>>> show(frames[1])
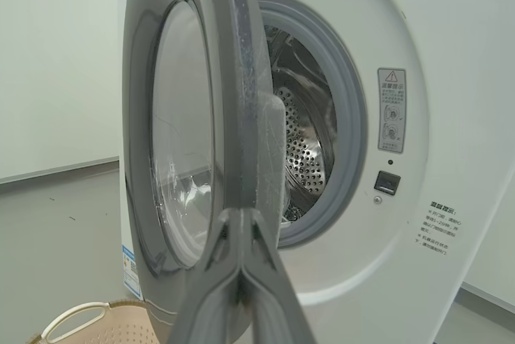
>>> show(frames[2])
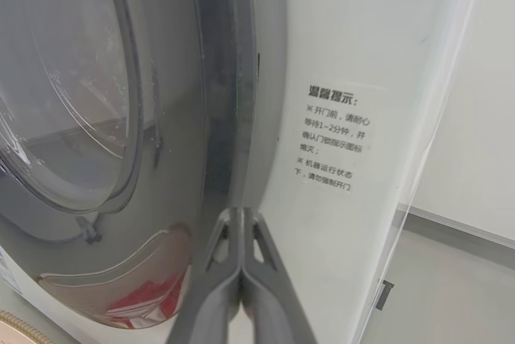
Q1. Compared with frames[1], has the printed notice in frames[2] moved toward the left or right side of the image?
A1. left

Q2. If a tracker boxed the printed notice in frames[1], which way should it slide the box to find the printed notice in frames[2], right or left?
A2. left

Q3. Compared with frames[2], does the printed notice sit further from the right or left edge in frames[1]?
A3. left

